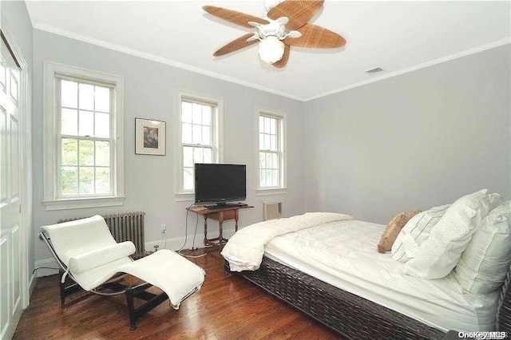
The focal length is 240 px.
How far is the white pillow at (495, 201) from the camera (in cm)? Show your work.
Edges: (492, 192), (492, 210)
Physical span ≈ 13.5 cm
Apparent span = 210 - 192 = 18 px
Distance = focal length · physical span / apparent span = 240 · 13.5 / 18 = 180.0 cm
